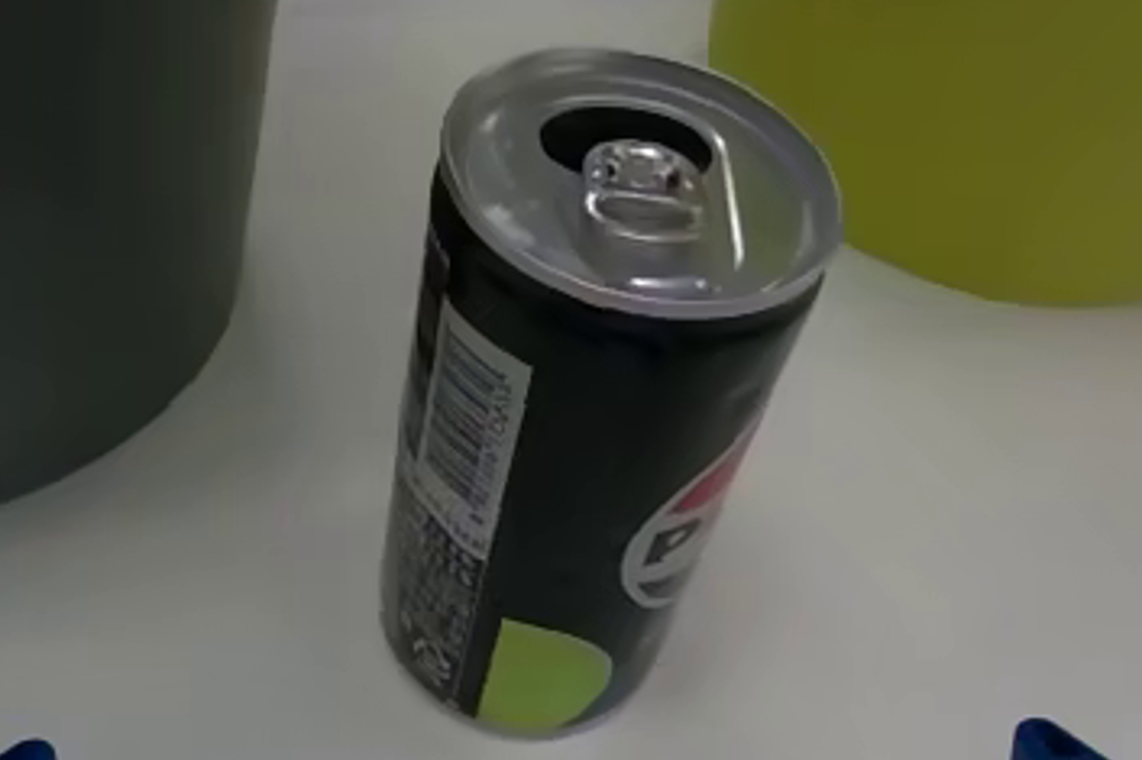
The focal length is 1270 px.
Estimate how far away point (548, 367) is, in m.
0.154
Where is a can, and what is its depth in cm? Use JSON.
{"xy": [619, 409], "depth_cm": 15.6}
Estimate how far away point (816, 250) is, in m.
0.158
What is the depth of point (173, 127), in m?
0.204
